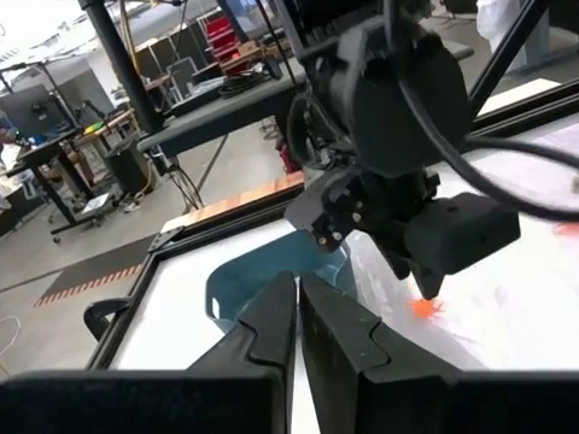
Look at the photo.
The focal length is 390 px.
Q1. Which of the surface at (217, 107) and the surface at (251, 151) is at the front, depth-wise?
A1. the surface at (217, 107)

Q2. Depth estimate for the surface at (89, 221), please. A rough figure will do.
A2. 14 ft

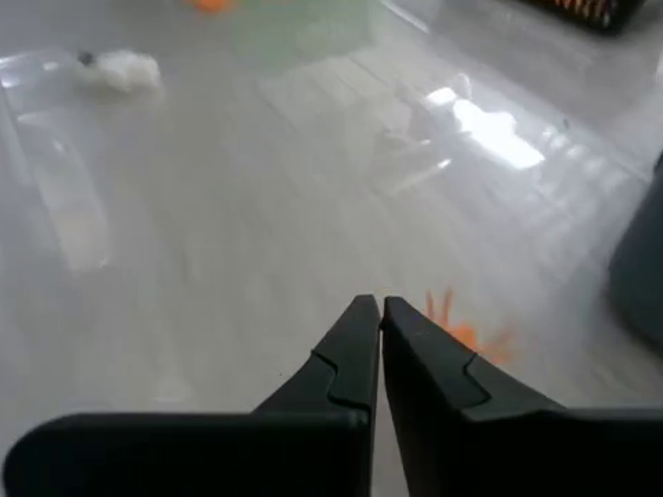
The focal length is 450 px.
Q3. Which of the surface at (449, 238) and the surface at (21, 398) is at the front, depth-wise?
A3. the surface at (21, 398)

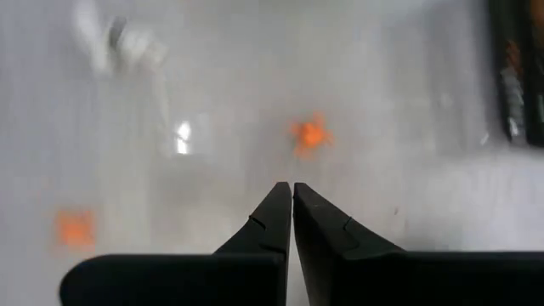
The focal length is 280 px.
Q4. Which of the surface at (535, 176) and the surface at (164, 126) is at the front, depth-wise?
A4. the surface at (164, 126)

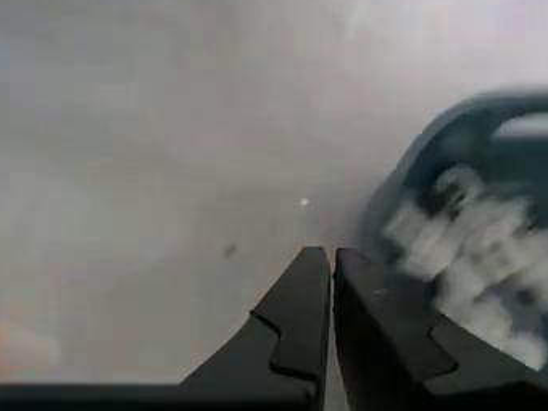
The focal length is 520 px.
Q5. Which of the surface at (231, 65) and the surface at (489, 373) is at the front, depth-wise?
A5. the surface at (489, 373)

